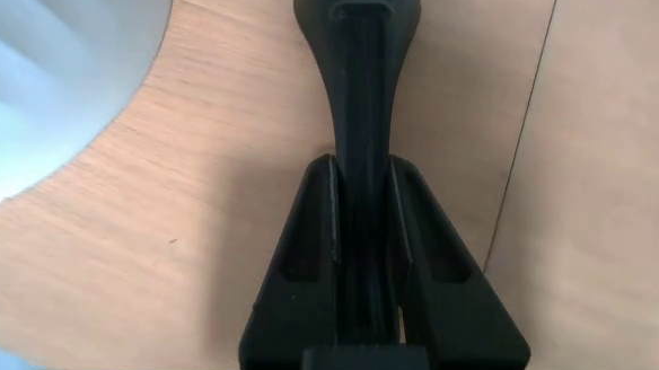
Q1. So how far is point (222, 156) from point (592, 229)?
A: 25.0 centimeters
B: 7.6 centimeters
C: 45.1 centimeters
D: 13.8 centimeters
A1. D

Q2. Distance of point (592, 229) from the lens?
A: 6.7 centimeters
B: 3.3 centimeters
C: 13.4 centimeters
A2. C

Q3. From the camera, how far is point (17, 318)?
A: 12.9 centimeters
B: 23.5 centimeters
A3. A

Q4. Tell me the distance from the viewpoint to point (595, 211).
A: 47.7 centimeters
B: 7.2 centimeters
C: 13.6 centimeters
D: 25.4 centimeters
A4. C

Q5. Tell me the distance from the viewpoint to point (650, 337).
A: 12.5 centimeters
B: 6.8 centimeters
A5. A

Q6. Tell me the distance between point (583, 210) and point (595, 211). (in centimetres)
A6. 0.4 centimeters.

